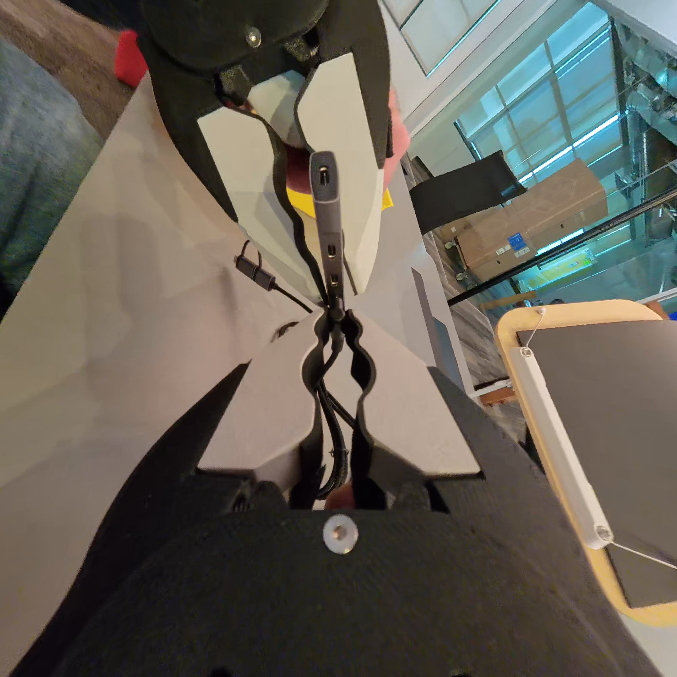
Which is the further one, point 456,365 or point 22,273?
point 456,365

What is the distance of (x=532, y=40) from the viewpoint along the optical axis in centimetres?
372.8

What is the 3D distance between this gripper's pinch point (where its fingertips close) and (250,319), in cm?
16.8

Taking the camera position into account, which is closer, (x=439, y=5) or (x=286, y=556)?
(x=286, y=556)

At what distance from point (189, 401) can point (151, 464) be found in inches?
6.87

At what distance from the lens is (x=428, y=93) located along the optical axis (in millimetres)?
4395

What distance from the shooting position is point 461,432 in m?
0.072

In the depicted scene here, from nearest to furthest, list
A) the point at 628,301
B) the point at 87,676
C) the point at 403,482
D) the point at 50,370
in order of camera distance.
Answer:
the point at 87,676
the point at 403,482
the point at 50,370
the point at 628,301

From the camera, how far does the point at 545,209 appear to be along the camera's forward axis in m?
3.233

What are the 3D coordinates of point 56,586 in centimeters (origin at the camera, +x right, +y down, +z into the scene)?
(-14.2, 12.5, 14.3)

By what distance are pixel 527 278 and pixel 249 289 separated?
223.39 inches

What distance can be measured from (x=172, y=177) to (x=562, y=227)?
168.68 inches

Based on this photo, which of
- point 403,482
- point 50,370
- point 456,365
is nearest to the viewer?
point 403,482

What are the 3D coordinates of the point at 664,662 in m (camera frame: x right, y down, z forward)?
(2.884, 2.865, 2.510)

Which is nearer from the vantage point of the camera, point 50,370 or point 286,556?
point 286,556

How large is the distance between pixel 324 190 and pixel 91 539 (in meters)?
0.217

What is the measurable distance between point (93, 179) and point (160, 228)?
0.056m

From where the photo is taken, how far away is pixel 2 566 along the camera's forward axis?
134 mm

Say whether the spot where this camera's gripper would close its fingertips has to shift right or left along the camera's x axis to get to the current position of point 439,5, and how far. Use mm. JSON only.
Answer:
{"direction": "right", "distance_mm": 1283}

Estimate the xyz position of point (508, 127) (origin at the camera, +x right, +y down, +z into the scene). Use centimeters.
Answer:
(289.0, -359.8, 483.5)

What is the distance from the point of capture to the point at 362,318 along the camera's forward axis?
4.78 inches

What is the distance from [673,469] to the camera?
308 millimetres

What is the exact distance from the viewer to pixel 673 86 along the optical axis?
3.239 meters

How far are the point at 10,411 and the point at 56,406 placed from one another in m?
0.018

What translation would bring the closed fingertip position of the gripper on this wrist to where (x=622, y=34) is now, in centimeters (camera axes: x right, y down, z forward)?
(348.9, -372.2, 333.7)

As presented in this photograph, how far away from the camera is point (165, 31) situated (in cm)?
10.5

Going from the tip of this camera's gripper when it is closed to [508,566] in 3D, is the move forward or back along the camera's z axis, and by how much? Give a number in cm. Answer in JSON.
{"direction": "back", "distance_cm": 10.7}
